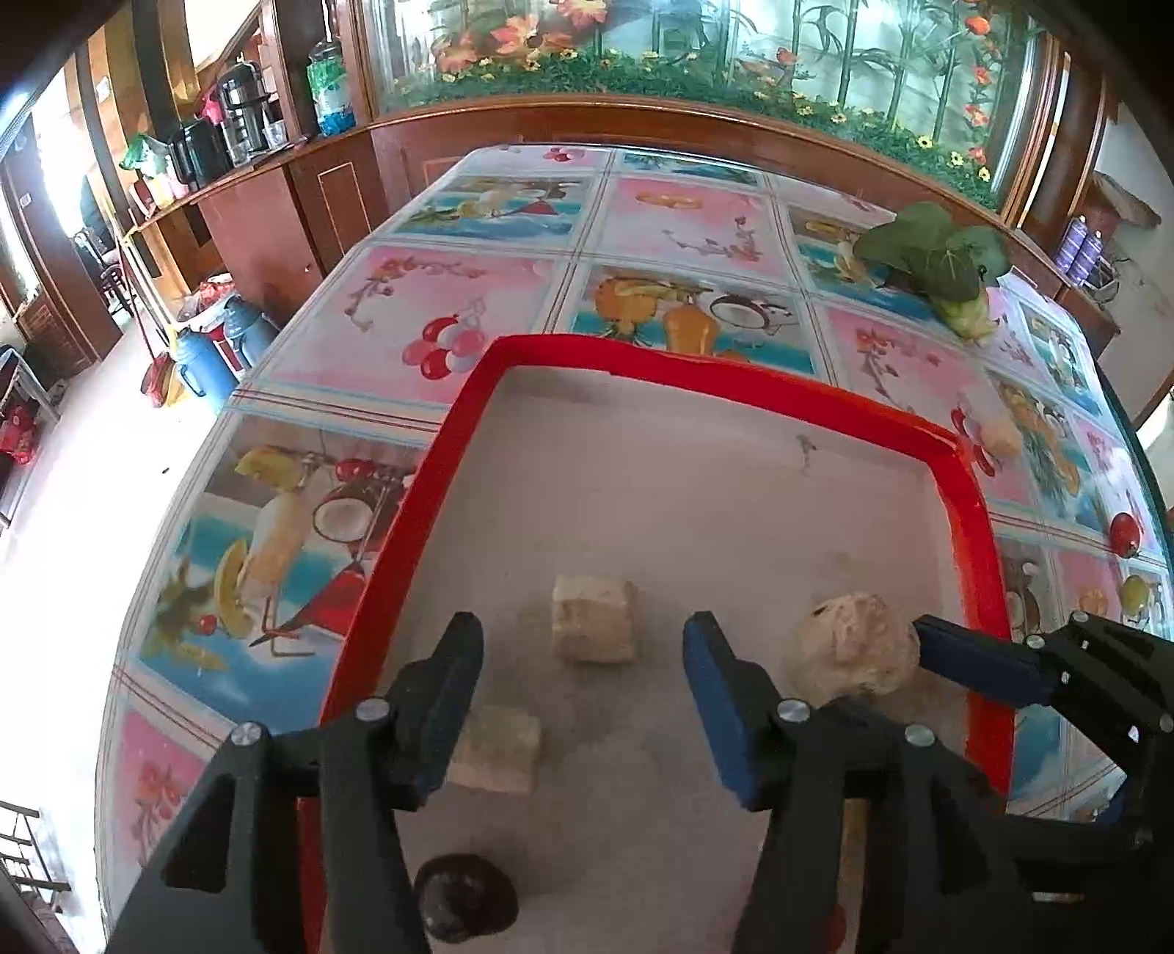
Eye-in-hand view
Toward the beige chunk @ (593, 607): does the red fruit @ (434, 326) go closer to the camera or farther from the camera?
closer
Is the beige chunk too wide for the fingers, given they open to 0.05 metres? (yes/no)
No
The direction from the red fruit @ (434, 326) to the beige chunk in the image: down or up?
down
